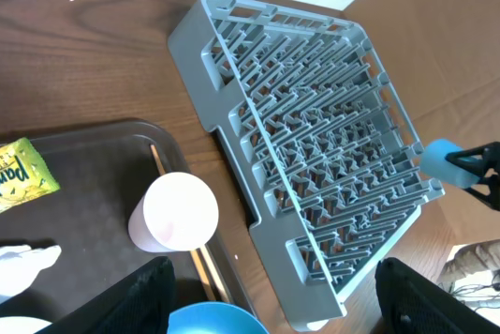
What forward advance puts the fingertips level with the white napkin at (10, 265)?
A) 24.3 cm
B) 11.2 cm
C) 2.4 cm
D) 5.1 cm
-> B) 11.2 cm
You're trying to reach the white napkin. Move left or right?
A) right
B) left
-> B) left
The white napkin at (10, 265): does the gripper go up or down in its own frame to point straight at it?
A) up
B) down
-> B) down
